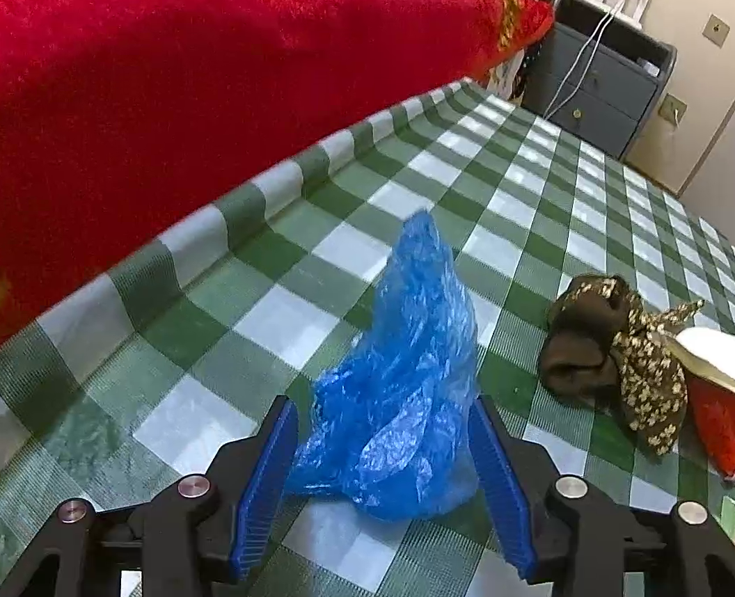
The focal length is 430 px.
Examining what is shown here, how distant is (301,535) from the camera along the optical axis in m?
0.12

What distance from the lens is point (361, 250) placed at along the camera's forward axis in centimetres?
20.8

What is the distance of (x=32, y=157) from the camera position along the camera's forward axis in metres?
0.09

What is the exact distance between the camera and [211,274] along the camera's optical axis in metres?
0.17

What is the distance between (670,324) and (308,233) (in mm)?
211

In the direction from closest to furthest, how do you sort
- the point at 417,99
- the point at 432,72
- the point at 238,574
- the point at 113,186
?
the point at 238,574
the point at 113,186
the point at 417,99
the point at 432,72

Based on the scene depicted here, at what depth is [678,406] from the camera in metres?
0.15

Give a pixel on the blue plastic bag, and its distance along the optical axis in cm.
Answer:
(399,393), 13.0 cm

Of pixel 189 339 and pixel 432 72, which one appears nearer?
pixel 189 339

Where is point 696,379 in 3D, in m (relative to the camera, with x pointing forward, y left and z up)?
(0.176, -0.174, -0.044)

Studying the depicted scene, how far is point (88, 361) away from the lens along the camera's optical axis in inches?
5.01

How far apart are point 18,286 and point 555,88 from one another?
114.0 centimetres

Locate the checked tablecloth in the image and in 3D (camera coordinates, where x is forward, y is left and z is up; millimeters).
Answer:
(218, 330), at (158, 58, -12)

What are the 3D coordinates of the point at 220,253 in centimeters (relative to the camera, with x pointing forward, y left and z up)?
(18.0, 6.5, 2.0)

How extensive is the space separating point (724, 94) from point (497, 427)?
5.121 ft

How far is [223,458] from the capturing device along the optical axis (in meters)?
0.09

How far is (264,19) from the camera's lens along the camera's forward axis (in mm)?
161

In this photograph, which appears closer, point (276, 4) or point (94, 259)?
point (94, 259)
